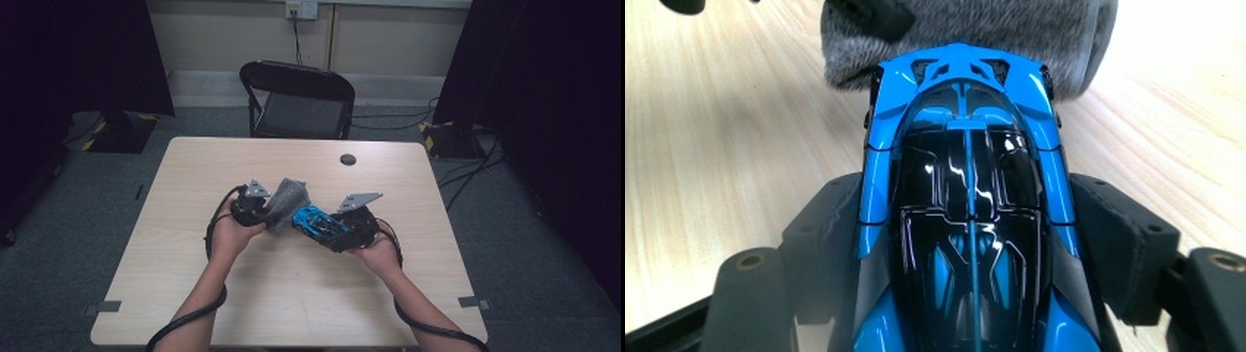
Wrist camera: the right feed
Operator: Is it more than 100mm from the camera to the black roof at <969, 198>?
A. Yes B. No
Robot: B
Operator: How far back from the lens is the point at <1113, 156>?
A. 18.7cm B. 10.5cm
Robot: A
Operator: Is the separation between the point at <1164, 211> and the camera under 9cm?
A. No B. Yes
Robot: A
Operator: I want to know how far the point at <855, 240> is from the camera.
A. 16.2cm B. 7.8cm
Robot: B
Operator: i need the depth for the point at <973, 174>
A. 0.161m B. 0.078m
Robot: B
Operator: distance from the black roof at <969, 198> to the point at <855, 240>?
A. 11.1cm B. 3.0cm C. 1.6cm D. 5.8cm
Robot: B
